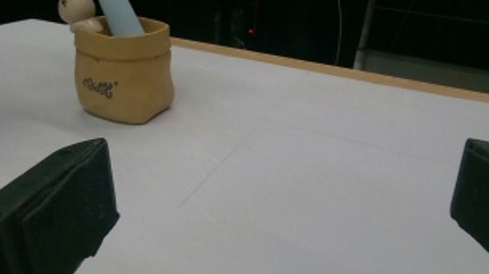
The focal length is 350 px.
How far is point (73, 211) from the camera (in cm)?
7.3
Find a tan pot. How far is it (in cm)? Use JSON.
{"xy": [121, 72], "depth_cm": 27.3}
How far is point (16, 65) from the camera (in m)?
0.410
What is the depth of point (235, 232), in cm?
19.7
